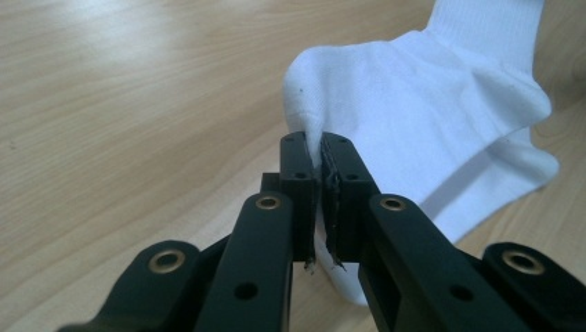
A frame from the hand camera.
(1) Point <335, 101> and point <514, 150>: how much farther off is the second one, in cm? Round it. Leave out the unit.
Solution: 6
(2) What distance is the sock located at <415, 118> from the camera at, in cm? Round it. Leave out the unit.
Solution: 16
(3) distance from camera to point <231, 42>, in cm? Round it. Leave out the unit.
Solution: 24
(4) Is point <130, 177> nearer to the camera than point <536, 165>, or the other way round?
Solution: point <130, 177>
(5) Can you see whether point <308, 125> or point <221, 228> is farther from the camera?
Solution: point <221, 228>
